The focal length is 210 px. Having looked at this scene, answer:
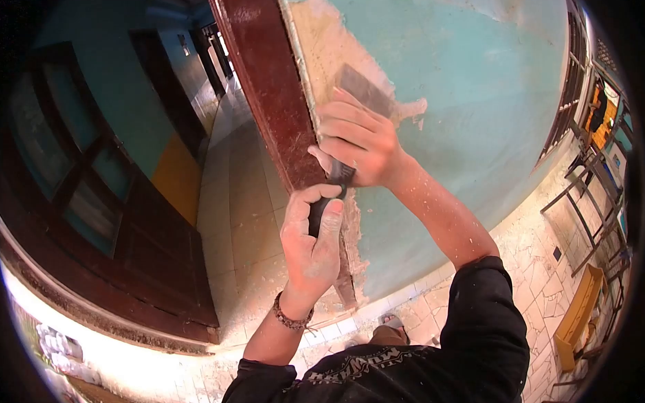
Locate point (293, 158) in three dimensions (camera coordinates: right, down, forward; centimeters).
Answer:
(-3.8, -5.5, 26.8)

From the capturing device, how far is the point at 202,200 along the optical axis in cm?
196.9

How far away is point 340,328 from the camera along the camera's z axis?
1168 mm

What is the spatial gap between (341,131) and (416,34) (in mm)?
175

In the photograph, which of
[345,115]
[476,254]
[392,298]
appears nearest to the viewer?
[345,115]

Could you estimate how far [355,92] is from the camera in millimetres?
215

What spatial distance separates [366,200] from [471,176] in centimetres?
38.3

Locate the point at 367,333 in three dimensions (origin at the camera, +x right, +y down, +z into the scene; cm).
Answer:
(28.9, 84.0, 113.9)

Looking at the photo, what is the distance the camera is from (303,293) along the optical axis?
0.215 meters

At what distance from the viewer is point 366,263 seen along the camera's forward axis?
62.7 centimetres

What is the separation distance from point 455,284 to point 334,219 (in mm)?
235

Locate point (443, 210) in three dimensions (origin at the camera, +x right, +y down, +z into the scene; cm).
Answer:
(16.5, 1.3, 25.5)

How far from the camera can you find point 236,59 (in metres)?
0.161

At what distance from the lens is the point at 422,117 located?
11.44 inches

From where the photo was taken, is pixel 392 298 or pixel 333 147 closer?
pixel 333 147

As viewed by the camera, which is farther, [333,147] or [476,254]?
[476,254]

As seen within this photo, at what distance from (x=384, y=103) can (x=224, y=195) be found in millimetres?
1894

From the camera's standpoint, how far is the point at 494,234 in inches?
50.87

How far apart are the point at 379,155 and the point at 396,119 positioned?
116 millimetres

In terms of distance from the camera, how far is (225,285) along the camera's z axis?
1.296 meters

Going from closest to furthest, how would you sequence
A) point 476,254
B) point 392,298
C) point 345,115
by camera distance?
point 345,115, point 476,254, point 392,298

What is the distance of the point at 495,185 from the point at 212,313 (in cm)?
168.8
